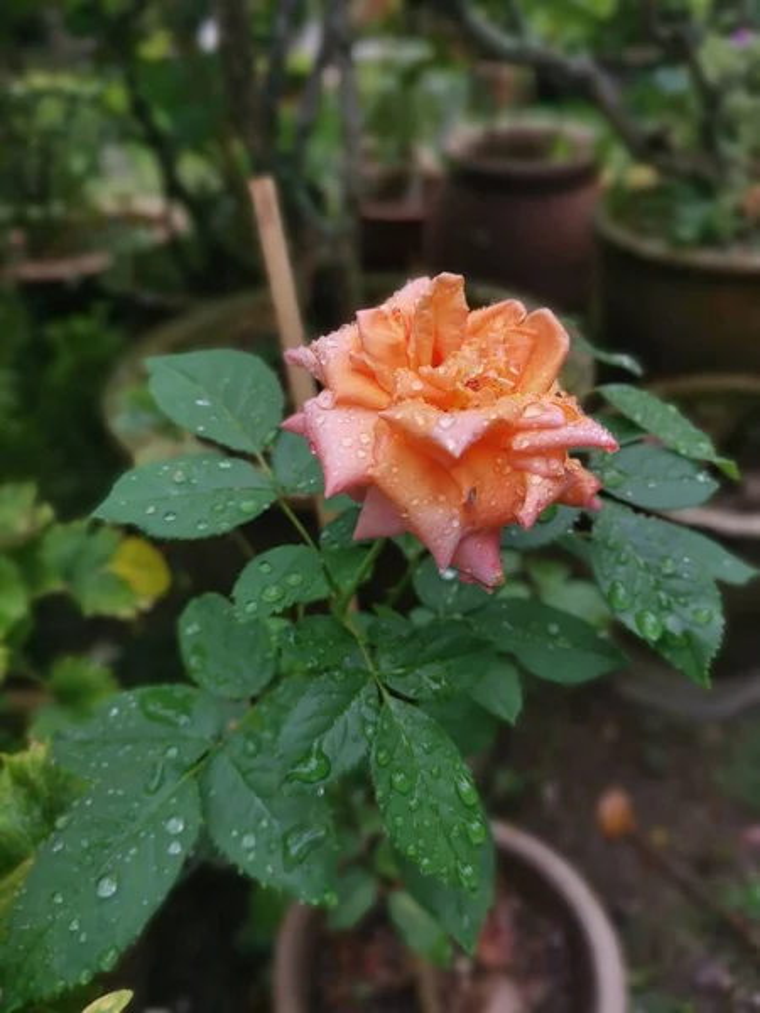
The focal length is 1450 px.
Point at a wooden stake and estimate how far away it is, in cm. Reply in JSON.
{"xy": [282, 294], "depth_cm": 62.4}
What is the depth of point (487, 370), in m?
0.493
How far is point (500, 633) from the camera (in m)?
0.551
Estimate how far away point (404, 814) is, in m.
0.492
